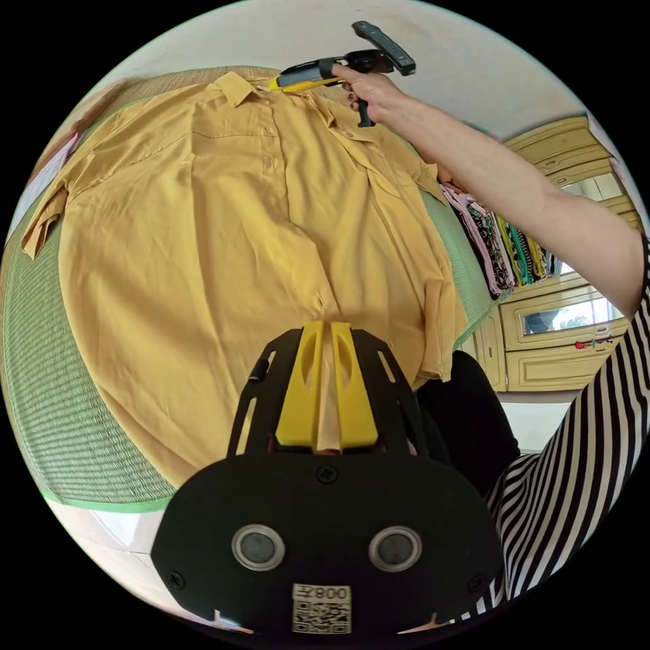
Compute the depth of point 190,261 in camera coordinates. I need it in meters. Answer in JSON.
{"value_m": 0.137}
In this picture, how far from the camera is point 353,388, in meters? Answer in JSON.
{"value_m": 0.080}
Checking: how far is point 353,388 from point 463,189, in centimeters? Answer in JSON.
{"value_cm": 88.6}
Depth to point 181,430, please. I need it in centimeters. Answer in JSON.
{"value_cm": 11.4}
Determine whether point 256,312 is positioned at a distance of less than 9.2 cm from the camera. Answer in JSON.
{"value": false}
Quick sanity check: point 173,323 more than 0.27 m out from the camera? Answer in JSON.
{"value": false}
